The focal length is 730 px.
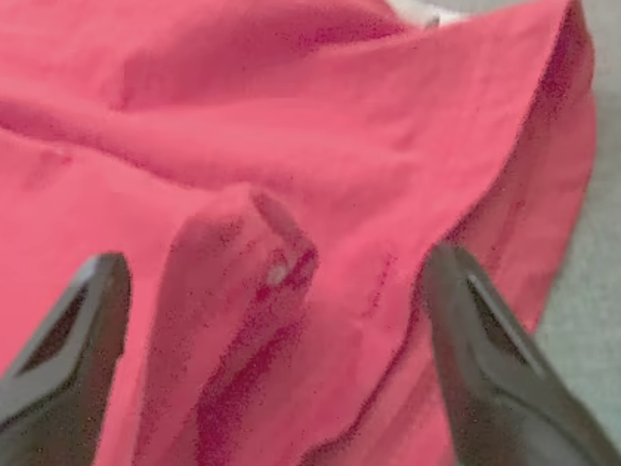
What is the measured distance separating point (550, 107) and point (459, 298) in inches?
4.28

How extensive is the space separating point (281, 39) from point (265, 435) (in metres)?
0.114

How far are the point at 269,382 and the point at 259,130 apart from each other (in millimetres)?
74

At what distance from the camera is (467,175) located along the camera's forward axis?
17.0 cm

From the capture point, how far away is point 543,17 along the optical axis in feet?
0.601

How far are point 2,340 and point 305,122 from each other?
95 mm

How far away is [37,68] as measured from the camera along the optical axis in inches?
9.01

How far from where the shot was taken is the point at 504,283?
0.530 feet

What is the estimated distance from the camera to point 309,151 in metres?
0.186

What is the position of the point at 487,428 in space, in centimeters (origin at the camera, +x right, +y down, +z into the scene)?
(2.0, 2.2, 8.3)

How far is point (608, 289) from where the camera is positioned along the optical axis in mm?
161

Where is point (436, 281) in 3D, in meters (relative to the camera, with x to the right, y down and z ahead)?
(0.017, 0.007, 0.102)

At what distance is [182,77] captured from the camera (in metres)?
0.213

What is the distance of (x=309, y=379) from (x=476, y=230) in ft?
0.167

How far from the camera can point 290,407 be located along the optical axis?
0.148 metres

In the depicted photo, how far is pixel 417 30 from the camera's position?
0.656 feet

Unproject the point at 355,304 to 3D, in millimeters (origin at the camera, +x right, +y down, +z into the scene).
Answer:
(10, 16, 162)

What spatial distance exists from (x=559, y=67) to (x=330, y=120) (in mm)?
61
